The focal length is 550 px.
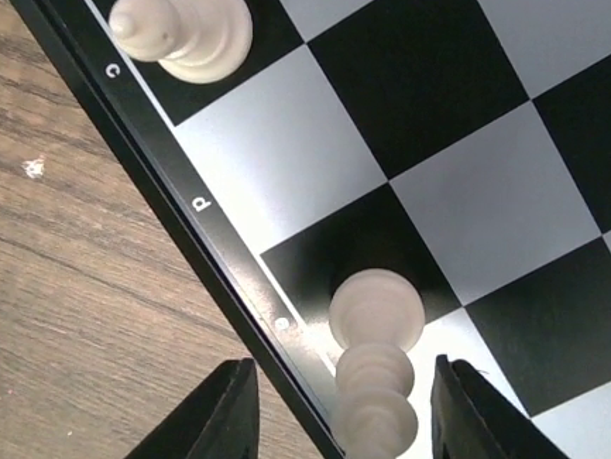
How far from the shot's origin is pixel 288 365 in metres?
0.13

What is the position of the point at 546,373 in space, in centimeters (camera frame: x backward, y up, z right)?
(-11.9, -3.1, 5.3)

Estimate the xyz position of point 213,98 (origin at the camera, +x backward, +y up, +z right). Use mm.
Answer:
(-109, 26, -18)

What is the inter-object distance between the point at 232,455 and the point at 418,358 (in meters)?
0.05

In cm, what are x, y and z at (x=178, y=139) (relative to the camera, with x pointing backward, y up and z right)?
(-11.3, 1.9, -2.6)

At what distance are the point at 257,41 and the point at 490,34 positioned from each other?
4.4 cm

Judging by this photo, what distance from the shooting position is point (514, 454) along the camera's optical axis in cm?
6.1

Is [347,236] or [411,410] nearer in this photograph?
[411,410]

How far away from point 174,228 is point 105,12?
4.6 cm

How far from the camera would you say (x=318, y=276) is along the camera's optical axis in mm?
118

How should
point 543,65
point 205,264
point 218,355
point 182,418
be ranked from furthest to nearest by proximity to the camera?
point 218,355 → point 205,264 → point 543,65 → point 182,418

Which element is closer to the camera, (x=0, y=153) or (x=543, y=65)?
(x=543, y=65)

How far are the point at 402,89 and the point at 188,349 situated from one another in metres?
0.09

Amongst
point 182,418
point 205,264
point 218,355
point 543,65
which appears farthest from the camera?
point 218,355

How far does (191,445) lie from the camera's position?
0.07 meters

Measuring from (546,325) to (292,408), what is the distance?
0.06 meters

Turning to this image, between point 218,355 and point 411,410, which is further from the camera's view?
point 218,355

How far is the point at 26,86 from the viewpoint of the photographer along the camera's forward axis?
5.17 inches

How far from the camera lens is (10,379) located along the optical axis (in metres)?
0.16

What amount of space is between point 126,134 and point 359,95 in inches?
1.90

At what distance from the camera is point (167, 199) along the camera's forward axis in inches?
4.61

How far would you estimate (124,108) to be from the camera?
0.368ft

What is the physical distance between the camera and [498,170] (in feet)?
0.35
